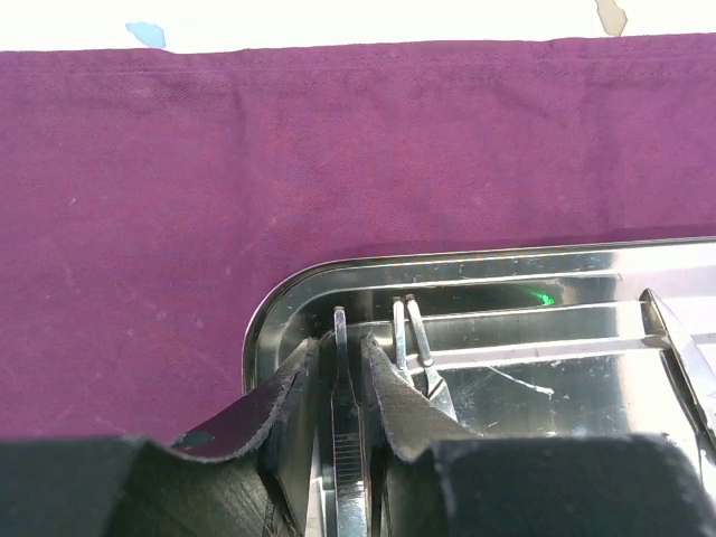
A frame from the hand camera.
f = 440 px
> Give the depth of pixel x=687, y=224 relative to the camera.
15.9 cm
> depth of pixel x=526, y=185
15.6 cm
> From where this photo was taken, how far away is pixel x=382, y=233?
15.4 cm
